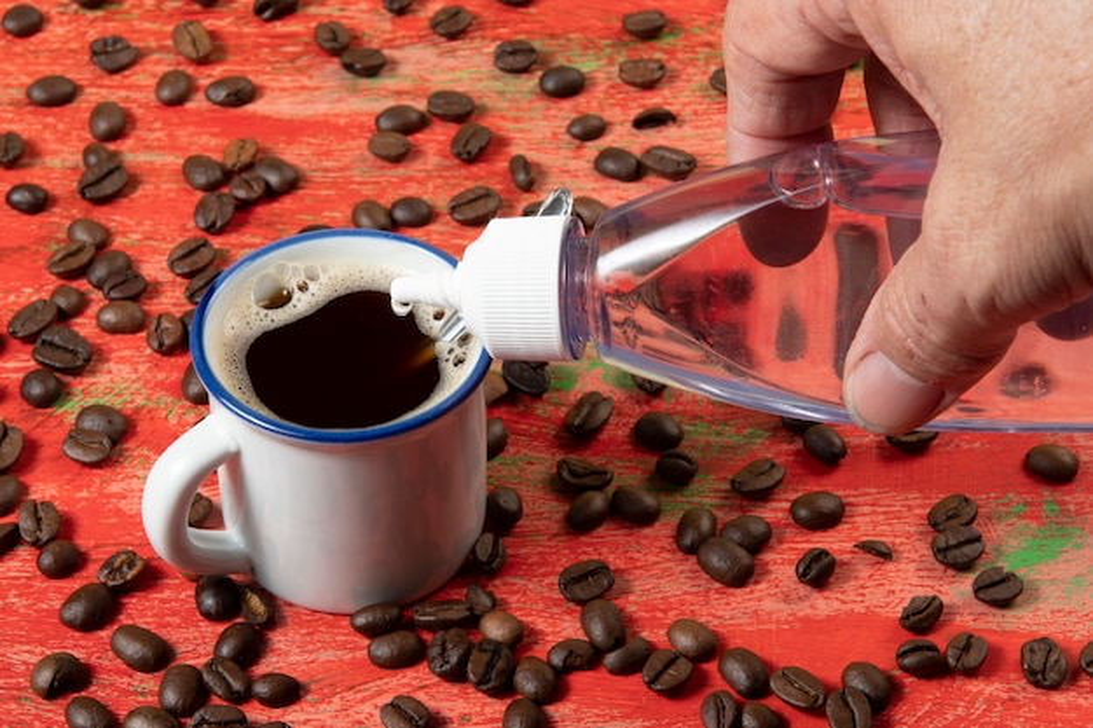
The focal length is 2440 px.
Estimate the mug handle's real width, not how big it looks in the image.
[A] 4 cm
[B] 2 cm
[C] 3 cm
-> [B] 2 cm
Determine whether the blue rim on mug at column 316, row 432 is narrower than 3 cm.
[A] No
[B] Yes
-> [A] No
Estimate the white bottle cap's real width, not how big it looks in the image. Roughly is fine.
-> 3 cm.
